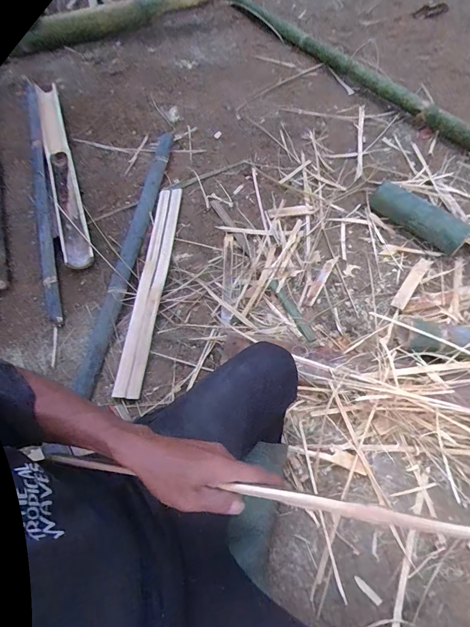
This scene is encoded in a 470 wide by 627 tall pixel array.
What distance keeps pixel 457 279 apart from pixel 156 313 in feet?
2.48

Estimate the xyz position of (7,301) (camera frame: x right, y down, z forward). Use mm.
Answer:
(-618, -33, 928)

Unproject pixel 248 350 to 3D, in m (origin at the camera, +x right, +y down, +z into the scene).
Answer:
(0.025, 0.068, 0.623)

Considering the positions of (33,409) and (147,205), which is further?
(147,205)

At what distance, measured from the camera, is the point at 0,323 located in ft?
2.91

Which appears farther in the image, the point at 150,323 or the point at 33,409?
the point at 150,323

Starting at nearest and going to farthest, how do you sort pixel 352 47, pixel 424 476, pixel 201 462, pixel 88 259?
1. pixel 201 462
2. pixel 424 476
3. pixel 88 259
4. pixel 352 47

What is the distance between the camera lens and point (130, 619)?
0.43 m

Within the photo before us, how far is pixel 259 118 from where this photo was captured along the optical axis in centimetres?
118.6

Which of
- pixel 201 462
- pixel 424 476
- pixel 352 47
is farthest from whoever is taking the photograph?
pixel 352 47

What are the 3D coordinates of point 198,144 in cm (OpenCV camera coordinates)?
(-12.6, -57.3, 116.1)

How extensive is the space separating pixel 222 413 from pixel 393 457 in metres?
0.38

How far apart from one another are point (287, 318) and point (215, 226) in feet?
1.09

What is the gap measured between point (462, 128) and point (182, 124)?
0.89 m

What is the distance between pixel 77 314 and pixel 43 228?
0.28 metres

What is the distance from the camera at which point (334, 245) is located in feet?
3.03

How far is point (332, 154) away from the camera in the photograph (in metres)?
1.09

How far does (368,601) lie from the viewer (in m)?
0.60

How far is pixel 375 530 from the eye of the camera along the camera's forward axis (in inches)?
25.12

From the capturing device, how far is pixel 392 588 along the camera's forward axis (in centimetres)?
60.2

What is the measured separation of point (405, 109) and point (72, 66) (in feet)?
5.08

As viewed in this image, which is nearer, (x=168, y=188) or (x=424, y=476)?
(x=424, y=476)

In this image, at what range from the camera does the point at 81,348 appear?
84.8cm
